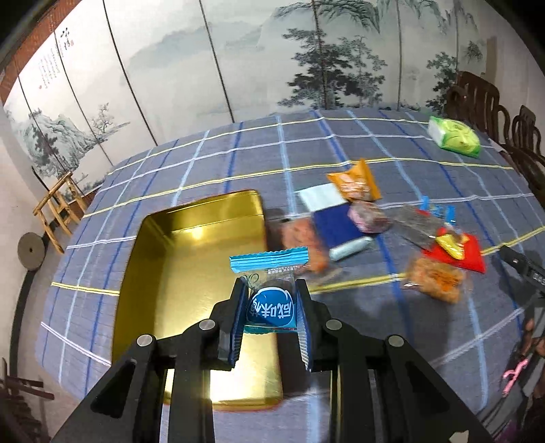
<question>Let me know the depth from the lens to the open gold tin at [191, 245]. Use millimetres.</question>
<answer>From where the picture was taken, the open gold tin at [191, 245] is about 280 mm away.</answer>
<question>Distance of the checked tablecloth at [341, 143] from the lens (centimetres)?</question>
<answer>Seen from the camera, the checked tablecloth at [341, 143] lies at a depth of 38.6 cm.</answer>
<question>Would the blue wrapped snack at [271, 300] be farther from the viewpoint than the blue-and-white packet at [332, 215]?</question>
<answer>no</answer>
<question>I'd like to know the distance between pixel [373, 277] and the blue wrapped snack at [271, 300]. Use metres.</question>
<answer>distance from pixel [373, 277] to the blue wrapped snack at [271, 300] is roughly 0.158 m</answer>
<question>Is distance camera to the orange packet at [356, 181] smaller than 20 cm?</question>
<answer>no</answer>
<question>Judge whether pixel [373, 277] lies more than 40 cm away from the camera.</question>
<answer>no</answer>
